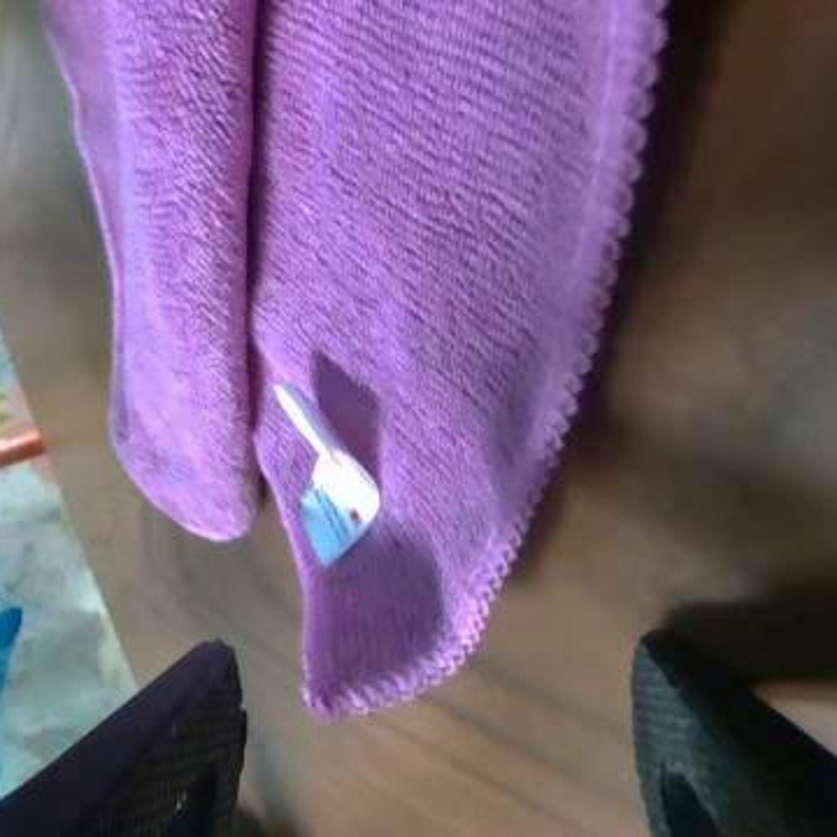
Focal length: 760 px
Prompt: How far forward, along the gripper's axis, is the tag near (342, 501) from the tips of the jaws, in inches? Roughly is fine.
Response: Approx. 2 in.

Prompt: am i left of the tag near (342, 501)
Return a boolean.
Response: False

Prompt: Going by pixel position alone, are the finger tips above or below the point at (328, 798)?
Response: Above.

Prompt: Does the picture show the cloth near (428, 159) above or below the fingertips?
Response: Above.

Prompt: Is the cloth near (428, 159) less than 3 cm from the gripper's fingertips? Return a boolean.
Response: False

